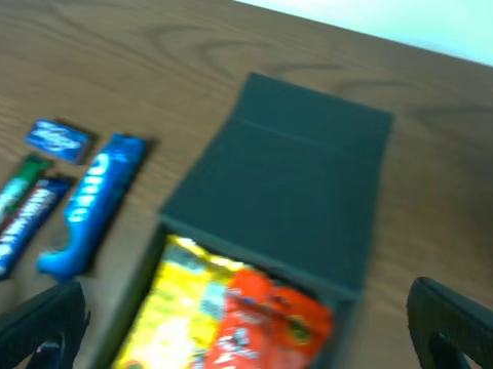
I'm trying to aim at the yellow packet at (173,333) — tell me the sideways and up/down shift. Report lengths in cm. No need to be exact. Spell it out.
left seven centimetres, down nineteen centimetres

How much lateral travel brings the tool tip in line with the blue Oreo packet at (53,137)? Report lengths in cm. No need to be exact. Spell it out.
left twenty-four centimetres

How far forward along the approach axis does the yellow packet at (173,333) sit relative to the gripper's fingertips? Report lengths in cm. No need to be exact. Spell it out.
sixteen centimetres

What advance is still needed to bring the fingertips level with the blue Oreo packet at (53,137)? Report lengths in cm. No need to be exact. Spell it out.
thirty-three centimetres

